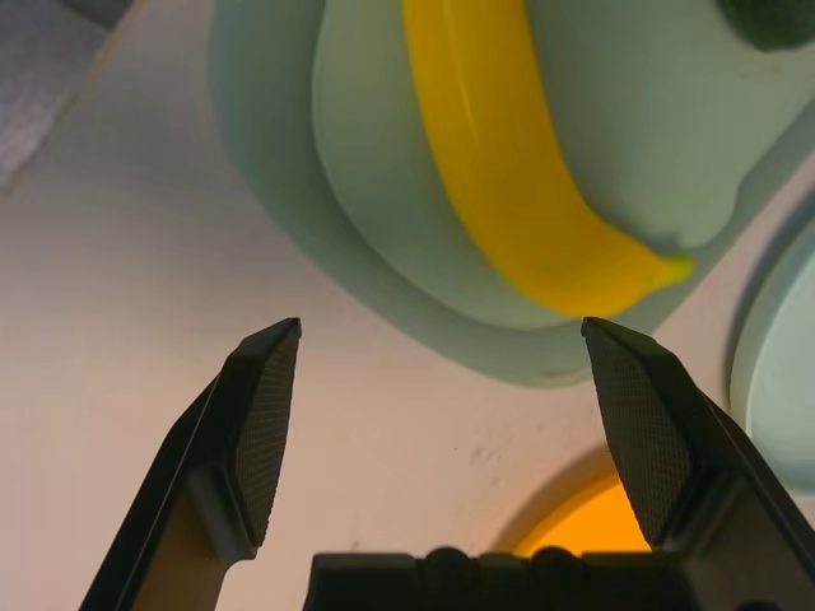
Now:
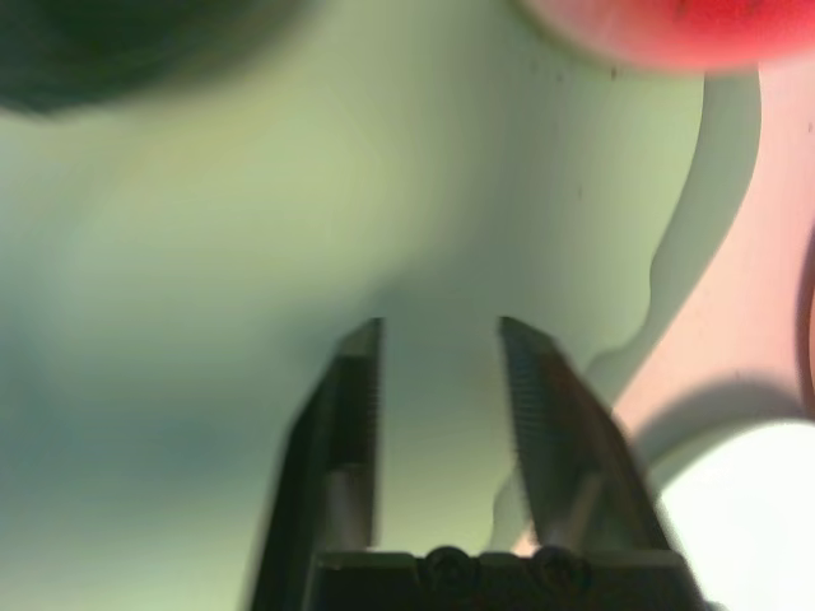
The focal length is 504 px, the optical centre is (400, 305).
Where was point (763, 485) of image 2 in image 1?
out of view
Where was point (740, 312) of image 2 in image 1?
out of view
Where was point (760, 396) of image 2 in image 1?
out of view
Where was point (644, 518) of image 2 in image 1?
on the gripper
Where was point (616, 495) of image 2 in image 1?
on the gripper
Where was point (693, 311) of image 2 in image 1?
out of view
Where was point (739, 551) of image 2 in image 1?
out of view
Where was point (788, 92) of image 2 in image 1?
out of view
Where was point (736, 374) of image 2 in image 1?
out of view
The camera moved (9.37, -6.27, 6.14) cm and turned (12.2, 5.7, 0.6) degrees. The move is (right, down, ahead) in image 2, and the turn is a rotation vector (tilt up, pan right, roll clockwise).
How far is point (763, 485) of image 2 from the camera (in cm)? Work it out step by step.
Same point in image 1: out of view, so can't triangulate
Depth ≈ 19.7 cm
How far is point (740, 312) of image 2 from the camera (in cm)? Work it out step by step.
Same point in image 1: out of view, so can't triangulate
Depth ≈ 19.2 cm
